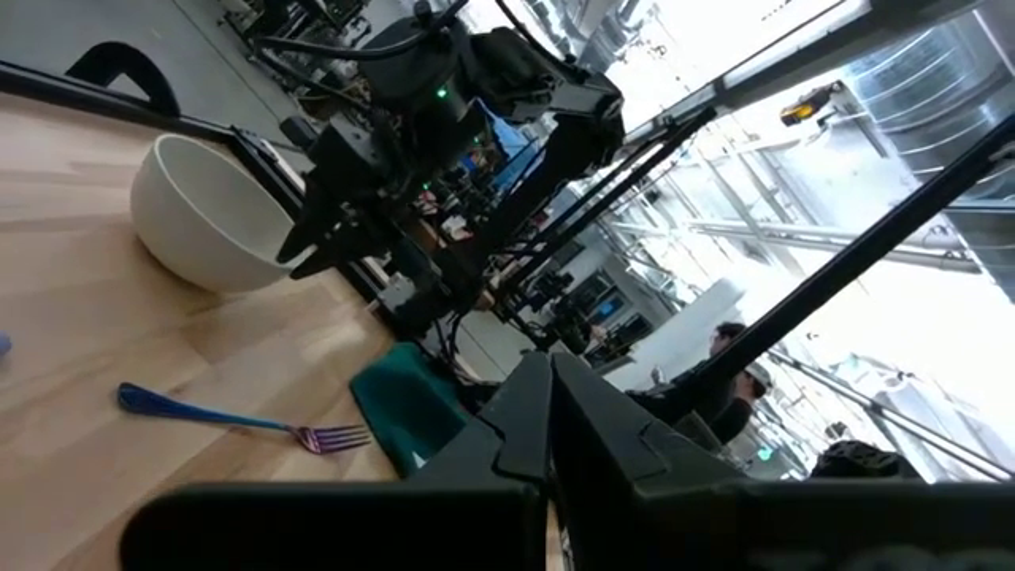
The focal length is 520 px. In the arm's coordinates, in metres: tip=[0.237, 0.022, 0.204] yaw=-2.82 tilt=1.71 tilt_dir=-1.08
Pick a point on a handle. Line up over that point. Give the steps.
Handle: pixel (138, 402)
Going straight down, the gripper lands: below the picture
Offset right in the picture ≈ -0.101 m
Offset up in the picture ≈ 0.192 m
Picture right, in the arm's axes = (cos(yaw), sin(yaw)) = (cos(-2.82), sin(-2.82)) = (-0.949, -0.316)
Picture up, in the arm's axes = (-sin(yaw), cos(yaw)) = (0.316, -0.949)
Move = offset right × picture right + offset up × picture up = -0.101 × (-0.949, -0.316) + 0.192 × (0.316, -0.949) = (0.157, -0.150) m
Target = tip + move = (0.237, 0.022) + (0.157, -0.150) = (0.394, -0.128) m
Length of the move = √(0.157² + (-0.150)²) = 0.217 m
Lined up already (within 0.02 m)? 0.217 ≥ 0.02, so no
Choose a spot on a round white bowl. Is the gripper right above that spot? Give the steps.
Round white bowl: pixel (202, 221)
Going straight down, the gripper lands: below the picture
Offset right in the picture ≈ -0.185 m
Offset up in the picture ≈ 0.276 m
Picture right, in the arm's axes = (cos(yaw), sin(yaw)) = (cos(-2.82), sin(-2.82)) = (-0.949, -0.316)
Picture up, in the arm's axes = (-sin(yaw), cos(yaw)) = (0.316, -0.949)
Move = offset right × picture right + offset up × picture up = -0.185 × (-0.949, -0.316) + 0.276 × (0.316, -0.949) = (0.263, -0.203) m
Target = tip + move = (0.237, 0.022) + (0.263, -0.203) = (0.500, -0.181) m
Length of the move = √(0.263² + (-0.203)²) = 0.332 m
Lined up (within 0.02 m)? 0.332 ≥ 0.02, so no
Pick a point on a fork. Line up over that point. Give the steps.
Fork: pixel (337, 438)
Going straight down, the gripper lands: below the picture
Offset right in the picture ≈ 0.008 m
Offset up in the picture ≈ 0.329 m
Picture right, in the arm's axes = (cos(yaw), sin(yaw)) = (cos(-2.82), sin(-2.82)) = (-0.949, -0.316)
Picture up, in the arm's axes = (-sin(yaw), cos(yaw)) = (0.316, -0.949)
Move = offset right × picture right + offset up × picture up = 0.008 × (-0.949, -0.316) + 0.329 × (0.316, -0.949) = (0.096, -0.315) m
Target = tip + move = (0.237, 0.022) + (0.096, -0.315) = (0.333, -0.293) m
Length of the move = √(0.096² + (-0.315)²) = 0.329 m
Lined up already (within 0.02 m)? 0.329 ≥ 0.02, so no
